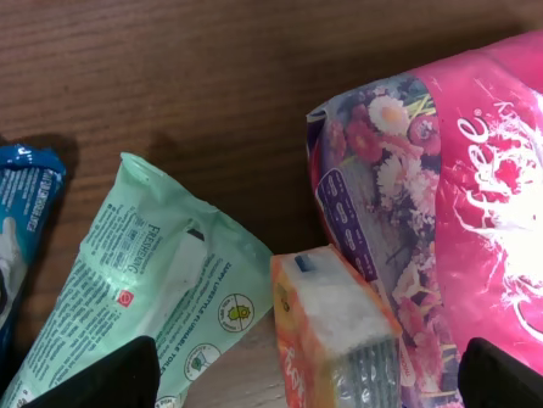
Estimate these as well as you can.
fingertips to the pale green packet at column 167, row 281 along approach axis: 43 mm.
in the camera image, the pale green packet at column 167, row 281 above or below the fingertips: Above.
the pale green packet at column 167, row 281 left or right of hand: Left.
